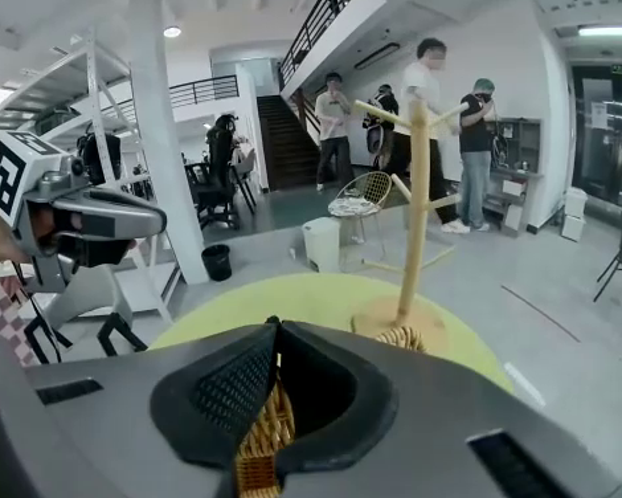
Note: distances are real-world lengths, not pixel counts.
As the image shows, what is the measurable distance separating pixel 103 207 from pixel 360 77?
17.447 ft

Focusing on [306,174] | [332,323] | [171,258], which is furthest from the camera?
[306,174]

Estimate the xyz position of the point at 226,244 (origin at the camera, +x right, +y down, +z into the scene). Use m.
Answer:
(-0.781, -0.032, 1.759)

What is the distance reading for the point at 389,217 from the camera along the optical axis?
7.176 feet

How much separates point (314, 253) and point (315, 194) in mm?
1535

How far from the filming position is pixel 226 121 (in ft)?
5.091

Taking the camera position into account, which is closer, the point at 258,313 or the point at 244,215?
the point at 258,313

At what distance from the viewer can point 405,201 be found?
7.501ft

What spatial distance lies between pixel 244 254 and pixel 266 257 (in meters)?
0.225

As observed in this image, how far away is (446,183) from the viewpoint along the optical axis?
2.784m

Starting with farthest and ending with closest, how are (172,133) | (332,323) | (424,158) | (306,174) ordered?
(306,174) → (172,133) → (332,323) → (424,158)

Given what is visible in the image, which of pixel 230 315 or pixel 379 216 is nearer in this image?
pixel 230 315

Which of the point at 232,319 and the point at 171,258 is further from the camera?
the point at 171,258

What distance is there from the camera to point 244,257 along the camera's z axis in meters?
1.878

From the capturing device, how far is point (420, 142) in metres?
0.196

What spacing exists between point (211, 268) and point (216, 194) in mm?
715

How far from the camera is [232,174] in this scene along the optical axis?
77.74 inches

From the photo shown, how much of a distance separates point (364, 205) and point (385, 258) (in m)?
0.534

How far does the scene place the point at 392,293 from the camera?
413 mm

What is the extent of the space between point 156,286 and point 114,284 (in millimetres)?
943

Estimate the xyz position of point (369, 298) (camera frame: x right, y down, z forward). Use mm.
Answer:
(121, 103, 411)

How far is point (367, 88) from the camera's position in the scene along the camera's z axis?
3.558 m

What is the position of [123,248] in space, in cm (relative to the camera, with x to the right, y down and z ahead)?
(-20.7, 0.6, 16.7)
